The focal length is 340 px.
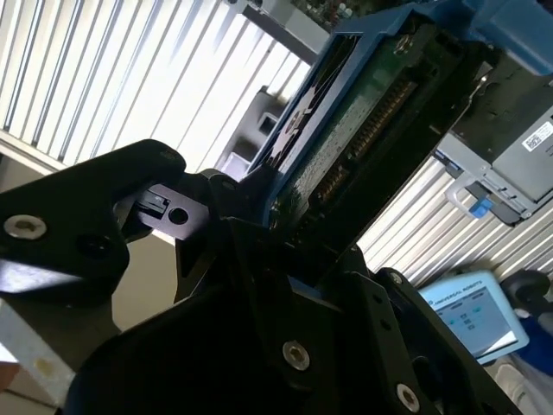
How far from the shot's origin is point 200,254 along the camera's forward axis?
0.102 m

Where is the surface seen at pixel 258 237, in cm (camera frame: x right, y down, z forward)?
(-0.5, 0.9, 9.6)

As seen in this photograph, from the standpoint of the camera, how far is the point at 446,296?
54.5cm

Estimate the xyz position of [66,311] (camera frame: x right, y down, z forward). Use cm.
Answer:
(-4.0, 2.0, 6.5)

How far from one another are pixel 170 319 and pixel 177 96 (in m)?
0.441

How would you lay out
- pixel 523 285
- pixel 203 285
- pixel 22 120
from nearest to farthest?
pixel 203 285, pixel 22 120, pixel 523 285

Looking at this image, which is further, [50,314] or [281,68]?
[281,68]

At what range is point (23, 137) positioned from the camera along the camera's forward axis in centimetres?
50.6

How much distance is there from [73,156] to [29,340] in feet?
1.757

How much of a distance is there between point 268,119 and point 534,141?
11.61 inches

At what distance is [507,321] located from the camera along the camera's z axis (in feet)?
1.846

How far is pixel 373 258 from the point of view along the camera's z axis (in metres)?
0.563

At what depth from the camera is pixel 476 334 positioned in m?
0.581

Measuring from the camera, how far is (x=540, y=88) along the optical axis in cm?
31.1

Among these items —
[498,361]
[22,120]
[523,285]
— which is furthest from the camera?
[498,361]

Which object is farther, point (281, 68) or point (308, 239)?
point (281, 68)

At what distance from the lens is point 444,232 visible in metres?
0.531

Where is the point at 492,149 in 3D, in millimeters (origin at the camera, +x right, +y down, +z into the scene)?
(205, -54, 320)

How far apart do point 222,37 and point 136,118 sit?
0.166m

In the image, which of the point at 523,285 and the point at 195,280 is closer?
the point at 195,280

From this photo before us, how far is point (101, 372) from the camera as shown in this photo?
0.180 ft

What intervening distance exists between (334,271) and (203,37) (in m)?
0.403

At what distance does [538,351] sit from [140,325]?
115.5 centimetres
